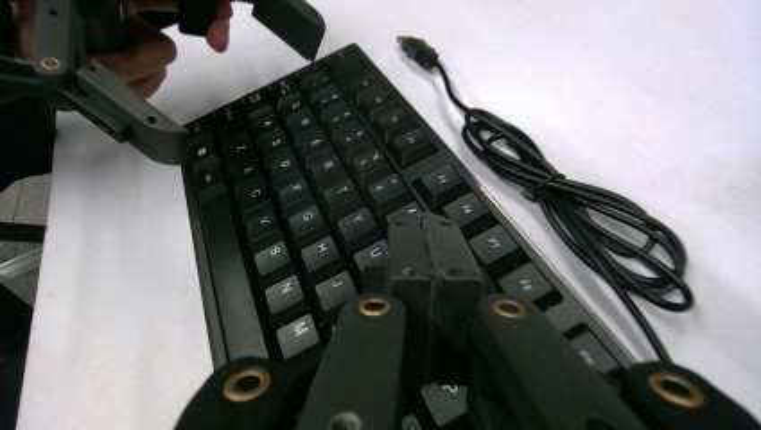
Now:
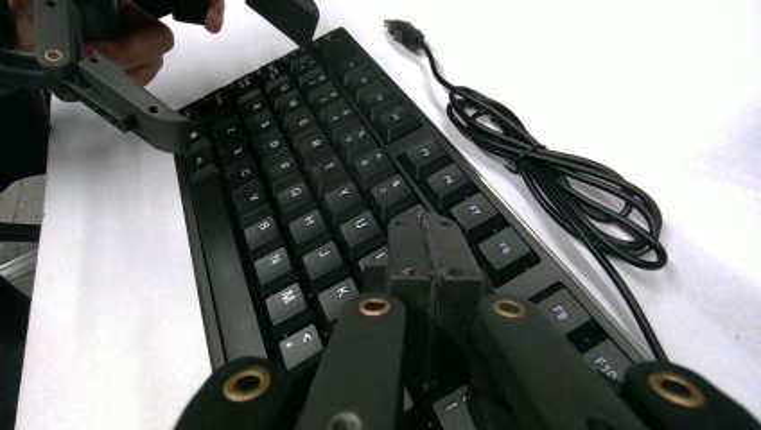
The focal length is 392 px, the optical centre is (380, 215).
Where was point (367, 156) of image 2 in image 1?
[381, 181]
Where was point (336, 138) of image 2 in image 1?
[349, 161]
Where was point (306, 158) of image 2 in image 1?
[318, 181]
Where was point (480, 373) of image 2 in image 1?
on the gripper
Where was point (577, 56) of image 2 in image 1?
[594, 80]
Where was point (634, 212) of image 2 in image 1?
[657, 248]
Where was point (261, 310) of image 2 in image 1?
[271, 341]
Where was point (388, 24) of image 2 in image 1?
[401, 40]
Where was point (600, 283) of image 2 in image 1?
[623, 324]
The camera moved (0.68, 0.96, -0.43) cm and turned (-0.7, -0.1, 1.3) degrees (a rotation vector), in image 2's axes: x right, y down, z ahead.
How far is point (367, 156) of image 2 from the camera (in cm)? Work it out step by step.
Same point in image 1: (381, 181)
Lens distortion: small
With the camera's turn undone = (381, 181) rotated by (0.7, 0.1, -1.3) degrees = (381, 176)
Parallax in y = 176 - 156 = 20 px
Pixels from centre = 176 - 215 = -39 px
Depth = (focal length * move down - pixels from centre * move ahead) / parallax = (392 * 0.96 - (-39) * (-0.43)) / 20 = (376.32 - 16.77) / 20 = 359.55 / 20 = 18.0 cm
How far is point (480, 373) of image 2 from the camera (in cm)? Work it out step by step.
Same point in image 1: it moves with the camera, so can't triangulate
Depth: about 7.0 cm
